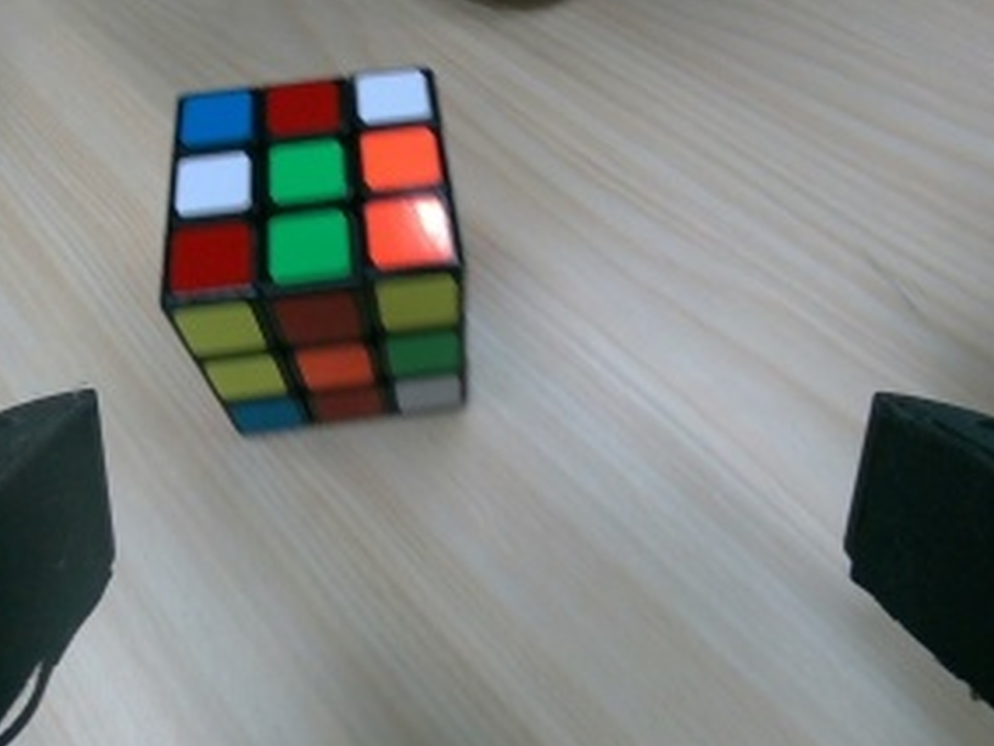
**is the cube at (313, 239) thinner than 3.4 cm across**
No.

